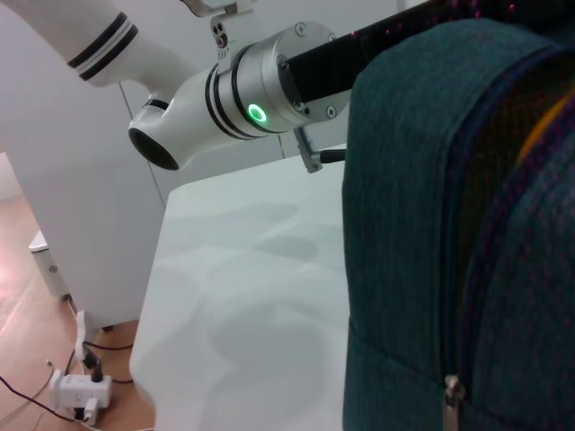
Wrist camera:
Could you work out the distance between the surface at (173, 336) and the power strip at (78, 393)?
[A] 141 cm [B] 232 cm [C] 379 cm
A

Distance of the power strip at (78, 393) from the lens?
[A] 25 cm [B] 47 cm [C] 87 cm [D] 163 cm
D

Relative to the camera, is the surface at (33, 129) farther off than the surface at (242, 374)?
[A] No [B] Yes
B

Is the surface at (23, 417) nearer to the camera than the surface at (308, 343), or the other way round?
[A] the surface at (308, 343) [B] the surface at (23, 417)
A

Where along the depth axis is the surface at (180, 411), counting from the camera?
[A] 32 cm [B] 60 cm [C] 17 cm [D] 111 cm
A

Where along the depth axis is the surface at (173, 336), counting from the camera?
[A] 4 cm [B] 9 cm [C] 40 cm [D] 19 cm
C

